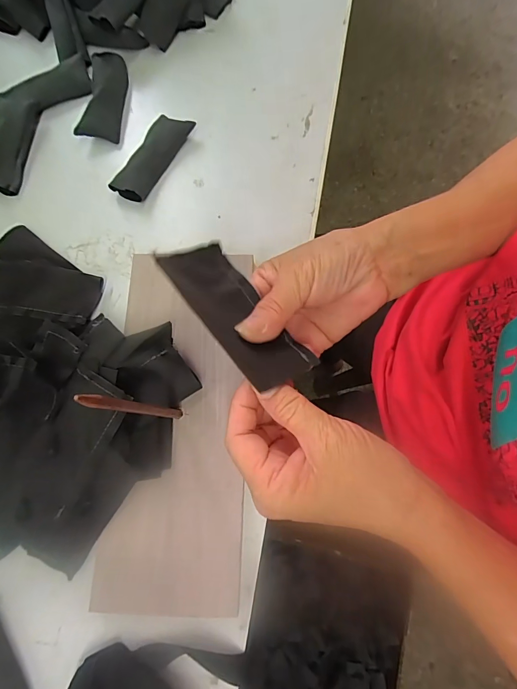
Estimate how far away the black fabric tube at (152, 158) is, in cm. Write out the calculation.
Endpoints: (179, 120), (122, 198)
Physical size ≈ 10.2 cm
Apparent size = √((179 − 122)² + (198 − 120)²) = 97 px
Focal length ≈ 370 px
Distance from the camera = focal length × physical size ÷ apparent size = 370 × 10.2 ÷ 97 = 38.9 cm
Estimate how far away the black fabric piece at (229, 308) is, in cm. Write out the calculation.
Endpoints: (177, 251), (291, 382)
Physical size ≈ 10.9 cm
Apparent size = √((291 − 177)² + (382 − 251)²) = 174 px
Distance from the camera = focal length × physical size ÷ apparent size = 370 × 10.9 ÷ 174 = 23.2 cm
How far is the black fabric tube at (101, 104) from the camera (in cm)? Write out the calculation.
Endpoints: (115, 53), (97, 138)
Physical size ≈ 9.6 cm
Apparent size = √((115 − 97)² + (138 − 53)²) = 87 px
Distance from the camera = focal length × physical size ÷ apparent size = 370 × 9.6 ÷ 87 = 40.8 cm
